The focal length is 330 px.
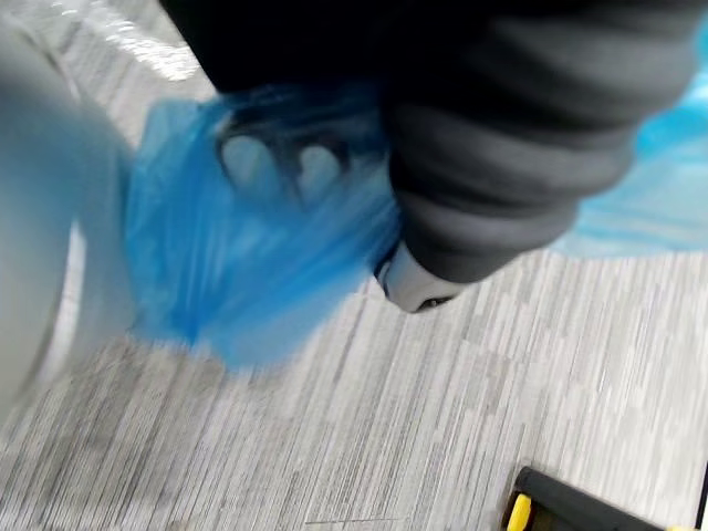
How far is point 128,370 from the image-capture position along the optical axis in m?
0.466

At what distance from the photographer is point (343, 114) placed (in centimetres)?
7.9

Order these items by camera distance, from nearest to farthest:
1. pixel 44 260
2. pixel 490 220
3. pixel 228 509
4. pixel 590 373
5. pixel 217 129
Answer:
pixel 490 220
pixel 217 129
pixel 44 260
pixel 228 509
pixel 590 373

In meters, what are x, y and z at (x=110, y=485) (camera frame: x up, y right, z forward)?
(-0.291, -0.350, 0.460)

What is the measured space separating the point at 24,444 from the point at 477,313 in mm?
851

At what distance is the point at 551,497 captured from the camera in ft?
3.051

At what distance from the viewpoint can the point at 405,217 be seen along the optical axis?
79 millimetres

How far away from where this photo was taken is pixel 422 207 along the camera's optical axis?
0.229 ft

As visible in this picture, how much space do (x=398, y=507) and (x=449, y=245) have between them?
86.1 cm

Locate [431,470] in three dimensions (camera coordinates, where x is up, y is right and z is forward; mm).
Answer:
(-469, 162, 802)

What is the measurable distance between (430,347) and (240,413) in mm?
426

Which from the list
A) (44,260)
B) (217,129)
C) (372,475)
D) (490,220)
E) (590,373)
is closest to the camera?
(490,220)

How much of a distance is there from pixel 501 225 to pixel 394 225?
3.7cm

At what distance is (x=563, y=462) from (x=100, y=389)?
4.497 feet

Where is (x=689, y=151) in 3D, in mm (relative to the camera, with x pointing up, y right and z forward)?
(39, 103, 106)

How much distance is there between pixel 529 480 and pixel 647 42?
1.234 meters

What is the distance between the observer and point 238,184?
0.328ft

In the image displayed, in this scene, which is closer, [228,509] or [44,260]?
[44,260]

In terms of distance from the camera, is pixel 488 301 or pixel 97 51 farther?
pixel 488 301

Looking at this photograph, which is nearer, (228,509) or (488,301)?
(228,509)

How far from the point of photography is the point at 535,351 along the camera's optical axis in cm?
103.2

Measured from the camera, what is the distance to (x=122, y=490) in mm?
468

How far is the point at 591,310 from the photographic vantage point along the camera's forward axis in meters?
1.232
